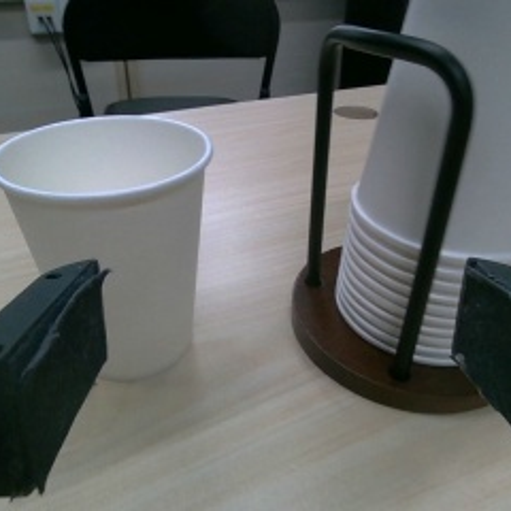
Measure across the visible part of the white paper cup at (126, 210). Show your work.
Real size ~ 10.0 cm
Edge pixels: (80, 120), (191, 333)
Apparent size = sqrt((191 - 80)**2 + (333 - 120)**2) = 240 px
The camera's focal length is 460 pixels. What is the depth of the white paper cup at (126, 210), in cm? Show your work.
Depth = focal length * real size / apparent size = 460 * 10.0 / 240 = 19.2 cm
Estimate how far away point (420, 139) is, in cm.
14.7
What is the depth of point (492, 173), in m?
0.14
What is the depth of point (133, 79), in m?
1.49
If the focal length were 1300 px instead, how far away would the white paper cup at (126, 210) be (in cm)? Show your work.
Depth = focal length * real size / apparent size = 1300 * 10.0 / 240 = 54.2 cm
